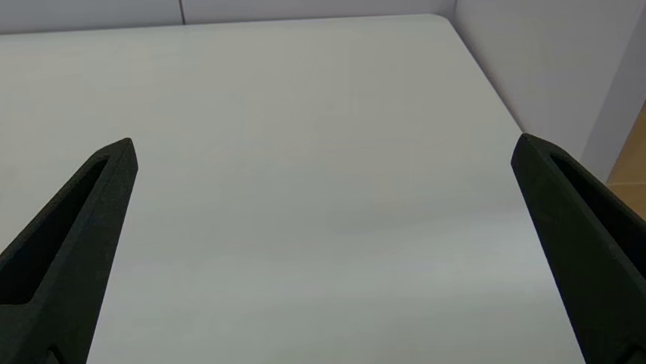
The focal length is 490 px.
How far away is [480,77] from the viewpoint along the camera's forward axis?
1.840 feet

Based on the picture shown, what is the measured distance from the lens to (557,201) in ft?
0.355

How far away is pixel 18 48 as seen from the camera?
0.634 meters

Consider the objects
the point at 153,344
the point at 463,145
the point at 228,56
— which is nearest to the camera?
the point at 153,344

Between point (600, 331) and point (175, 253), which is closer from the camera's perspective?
point (600, 331)

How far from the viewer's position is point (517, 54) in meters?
0.499

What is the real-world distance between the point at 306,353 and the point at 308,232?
101 millimetres

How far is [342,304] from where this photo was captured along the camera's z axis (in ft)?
1.074

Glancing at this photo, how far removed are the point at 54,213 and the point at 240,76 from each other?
1.620ft

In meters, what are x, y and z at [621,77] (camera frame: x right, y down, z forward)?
(0.204, -0.072, 0.354)

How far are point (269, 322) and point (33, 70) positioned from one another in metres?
0.486

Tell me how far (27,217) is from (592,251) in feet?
1.359

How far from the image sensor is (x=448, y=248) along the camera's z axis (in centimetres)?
36.6

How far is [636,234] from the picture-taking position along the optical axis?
9.6 cm

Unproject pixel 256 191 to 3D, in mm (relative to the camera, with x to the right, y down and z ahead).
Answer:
(-58, 8, 412)

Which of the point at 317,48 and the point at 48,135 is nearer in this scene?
the point at 48,135

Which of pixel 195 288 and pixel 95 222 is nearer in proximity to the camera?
pixel 95 222

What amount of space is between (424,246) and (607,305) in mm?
278

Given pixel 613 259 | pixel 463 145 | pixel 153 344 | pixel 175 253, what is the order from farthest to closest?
pixel 463 145, pixel 175 253, pixel 153 344, pixel 613 259

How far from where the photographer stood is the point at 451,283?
342 mm

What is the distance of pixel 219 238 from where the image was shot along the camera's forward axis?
37.1 cm

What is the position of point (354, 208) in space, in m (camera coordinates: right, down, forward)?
(0.024, 0.021, 0.397)

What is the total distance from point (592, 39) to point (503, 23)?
0.162 meters
